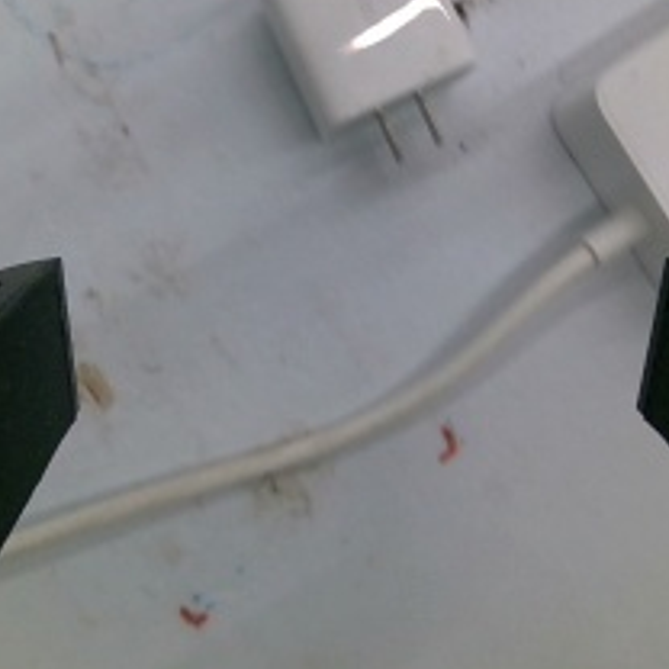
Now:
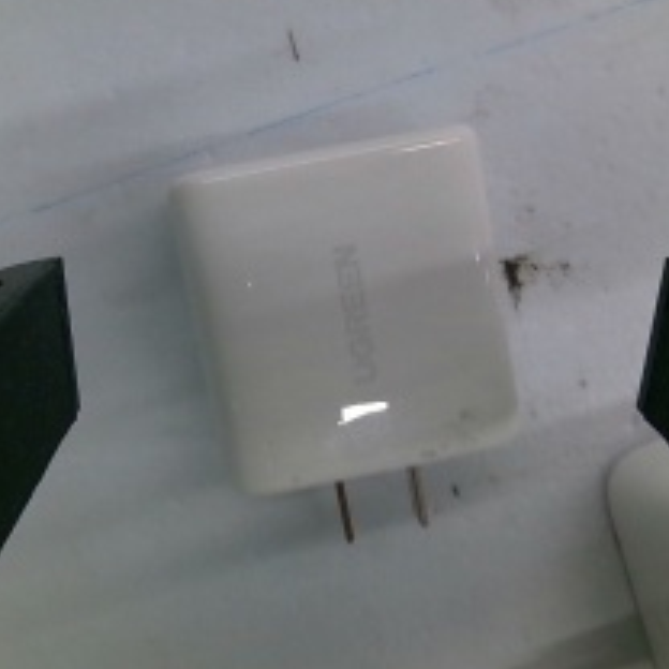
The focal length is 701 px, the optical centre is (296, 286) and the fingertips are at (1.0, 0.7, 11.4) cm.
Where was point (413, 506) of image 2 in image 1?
[430, 132]
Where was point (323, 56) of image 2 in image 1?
out of view
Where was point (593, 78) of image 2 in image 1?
out of view
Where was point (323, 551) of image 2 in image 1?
[390, 198]
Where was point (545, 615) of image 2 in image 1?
[539, 211]
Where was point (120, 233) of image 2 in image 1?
[233, 40]
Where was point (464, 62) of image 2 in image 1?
out of view
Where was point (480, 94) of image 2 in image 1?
out of view
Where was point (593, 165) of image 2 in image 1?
out of view
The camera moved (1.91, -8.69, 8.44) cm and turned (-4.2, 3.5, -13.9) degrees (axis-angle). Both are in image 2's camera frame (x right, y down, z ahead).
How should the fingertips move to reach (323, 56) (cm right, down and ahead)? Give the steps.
In image 1: out of view, so can't triangulate
Estimated depth ≈ 12.5 cm
Right of the camera = (x - centre x) * depth / focal length = (323 - 296) * 12.5 / 701 = 0.5 cm
Down from the camera = (y - centre y) * depth / focal length = (56 - 286) * 12.5 / 701 = -4.1 cm
Offset = (right, down, depth) - fingertips = (0.5, -4.1, 12.5) - (1.0, 0.7, 11.4) = (-0.5, -4.8, 1.1) cm
Between the fingers? no
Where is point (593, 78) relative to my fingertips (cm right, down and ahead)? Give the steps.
In image 1: out of view, so can't triangulate
Estimated depth ≈ 12.8 cm
Right of the camera = (x - centre x) * depth / focal length = (593 - 296) * 12.8 / 701 = 5.4 cm
Down from the camera = (y - centre y) * depth / focal length = (78 - 286) * 12.8 / 701 = -3.8 cm
Offset = (right, down, depth) - fingertips = (5.4, -3.8, 12.8) - (1.0, 0.7, 11.4) = (4.4, -4.5, 1.4) cm
Between the fingers? no
